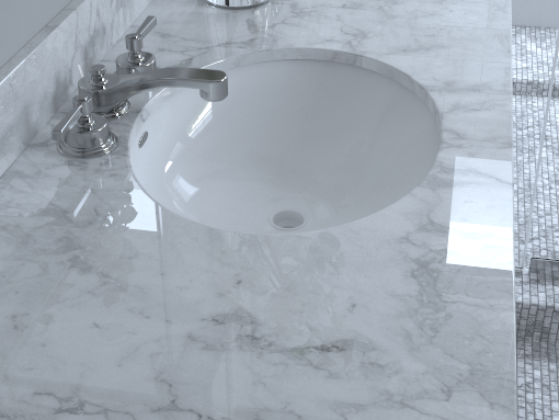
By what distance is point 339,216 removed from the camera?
1380mm

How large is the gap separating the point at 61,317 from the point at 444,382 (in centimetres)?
38

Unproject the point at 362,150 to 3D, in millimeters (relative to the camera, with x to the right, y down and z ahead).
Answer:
(124, -89, 1458)

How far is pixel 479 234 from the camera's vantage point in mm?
1085

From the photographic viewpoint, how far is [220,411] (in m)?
0.85

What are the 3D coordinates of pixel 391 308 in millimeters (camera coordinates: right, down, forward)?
(112, 99, 975)

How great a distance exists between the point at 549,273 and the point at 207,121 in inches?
44.4

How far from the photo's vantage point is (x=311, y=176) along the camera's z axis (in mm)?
1466

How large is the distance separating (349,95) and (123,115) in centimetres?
37

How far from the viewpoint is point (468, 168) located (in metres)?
1.21

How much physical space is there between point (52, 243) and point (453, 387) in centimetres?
47

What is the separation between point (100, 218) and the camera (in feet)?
3.66

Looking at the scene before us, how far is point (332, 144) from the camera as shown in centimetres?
149

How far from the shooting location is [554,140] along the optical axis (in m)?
4.23

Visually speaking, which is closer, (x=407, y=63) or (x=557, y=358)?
(x=407, y=63)

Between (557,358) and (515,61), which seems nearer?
(557,358)

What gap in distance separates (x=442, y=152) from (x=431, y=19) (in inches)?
18.1

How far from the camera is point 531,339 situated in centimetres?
227

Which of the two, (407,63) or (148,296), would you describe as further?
(407,63)

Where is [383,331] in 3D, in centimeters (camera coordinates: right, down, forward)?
(10, 12, 94)

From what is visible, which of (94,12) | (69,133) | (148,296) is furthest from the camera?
(94,12)

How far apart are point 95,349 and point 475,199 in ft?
1.59

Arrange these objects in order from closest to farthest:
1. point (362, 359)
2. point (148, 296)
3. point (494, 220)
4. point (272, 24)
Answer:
point (362, 359) → point (148, 296) → point (494, 220) → point (272, 24)
